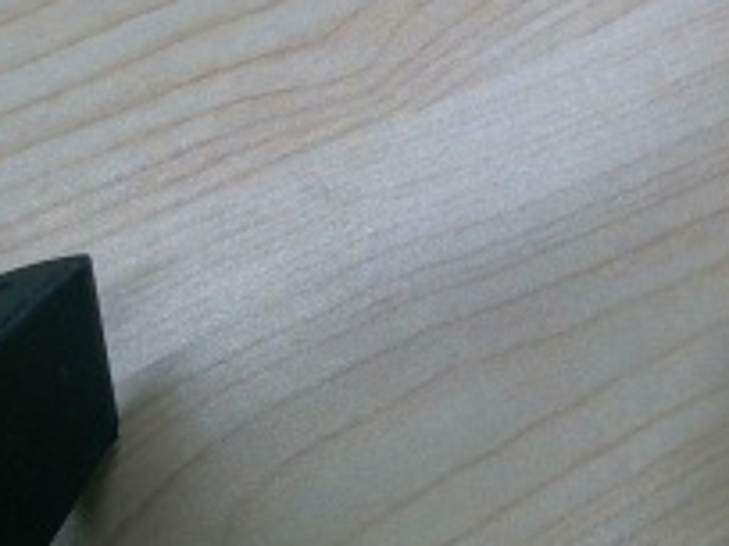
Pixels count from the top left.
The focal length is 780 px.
(1) How far from the camera would you say the spot at pixel 702,16 is?
Solution: 124 millimeters
(2) Could you estimate how far the spot at pixel 573,26 is from the camera?
Solution: 125 millimeters
(3) dist the spot at pixel 187,412 to the spot at pixel 212,8?
Solution: 67 millimeters
(4) Check: the spot at pixel 573,255 nearer than 50 millimeters to camera?
Solution: Nope
(5) Tell me if the spot at pixel 337,333 is beyond 80 millimeters from the camera.
Solution: Yep
